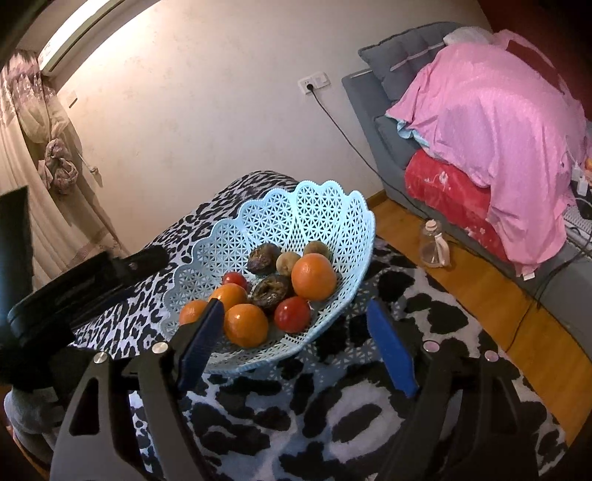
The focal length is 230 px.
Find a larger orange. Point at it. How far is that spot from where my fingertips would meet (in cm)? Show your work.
Where the fingertips would meet: pixel (295, 305), depth ≈ 12.9 cm
Larger orange: pixel (313, 276), depth ≈ 17.0 cm
Ahead = object depth - fingertip depth = 17.0 - 12.9 = 4.1 cm
Right of the fingertips ≈ 1.4 cm
Down from the fingertips ≈ -1.1 cm
Straight-line distance = √(ahead² + right² + down²) = √(4.1² + 1.4² + (-1.1)²) = 4.5 cm
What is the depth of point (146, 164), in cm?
104.9
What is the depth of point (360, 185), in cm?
141.3
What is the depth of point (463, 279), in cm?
78.1
